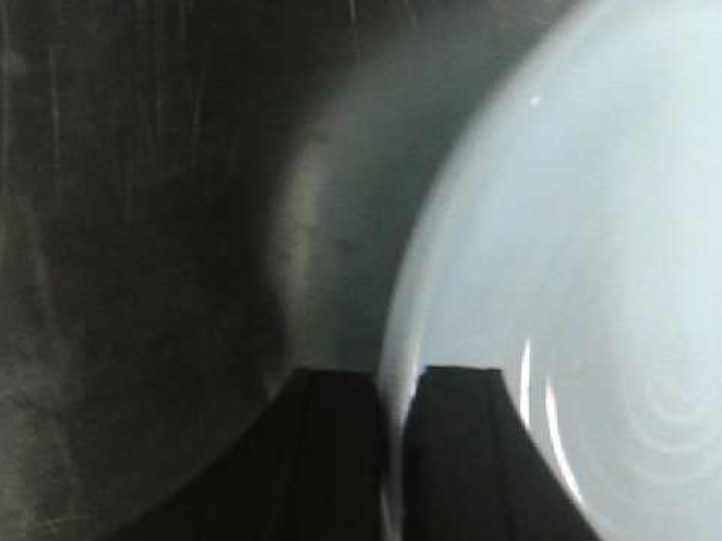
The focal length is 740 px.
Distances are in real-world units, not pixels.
the spot at (18,3) → the spot at (538,443) length: 13.0cm
the spot at (695,103) → the spot at (576,215) length: 3.4cm
the spot at (489,475) → the spot at (162,251) length: 7.5cm
camera-to-spot at (695,103) distance: 15.3cm
range to the spot at (162,251): 13.3cm
closer to viewer the spot at (18,3) vs the spot at (538,443): the spot at (18,3)
